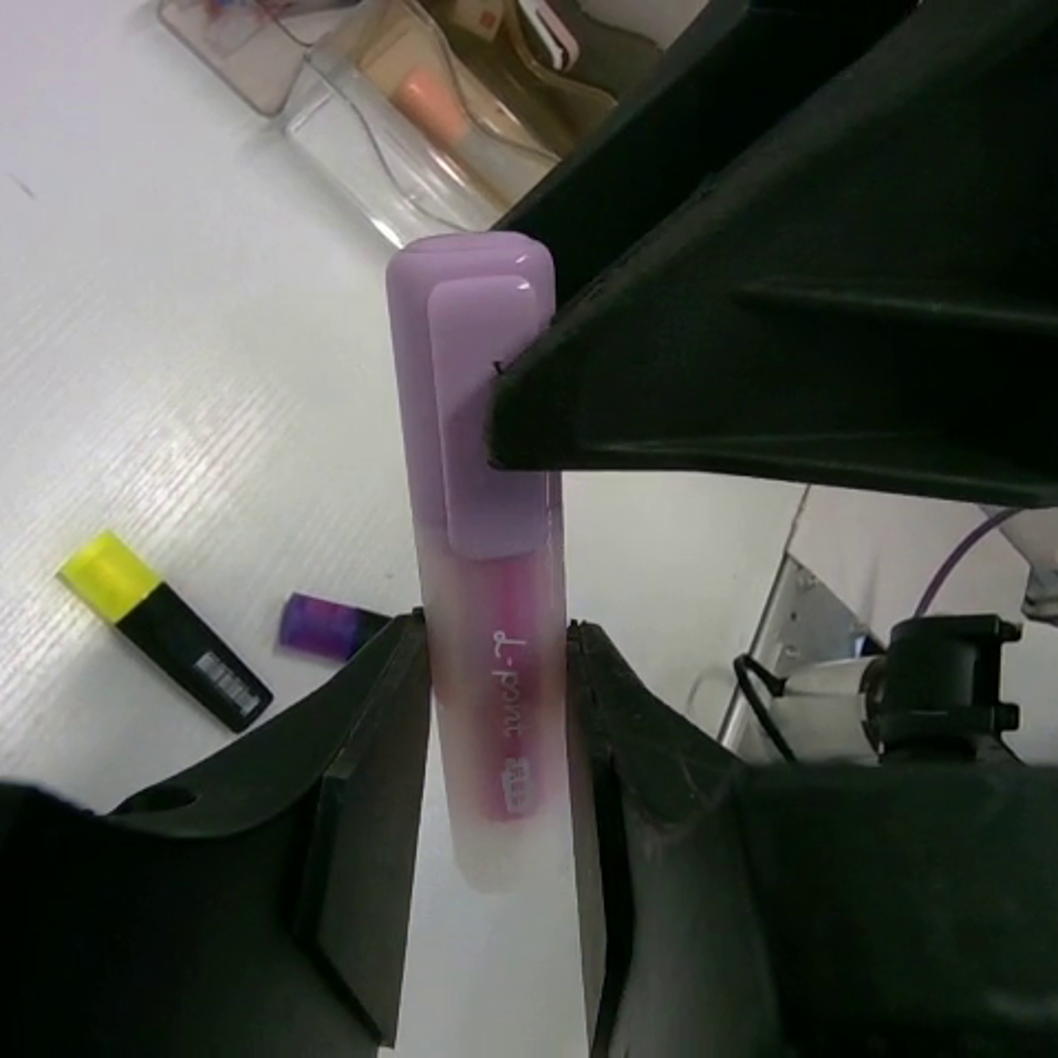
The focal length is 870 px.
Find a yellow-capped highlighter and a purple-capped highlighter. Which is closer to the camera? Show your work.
Yellow-capped highlighter: at (113, 583), depth ≈ 36.5 cm
Purple-capped highlighter: at (470, 296), depth ≈ 11.3 cm
Comparison: 11.3 < 36.5
Closer: purple-capped highlighter
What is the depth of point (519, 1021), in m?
0.436
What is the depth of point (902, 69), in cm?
9.4
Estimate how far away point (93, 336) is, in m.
0.393
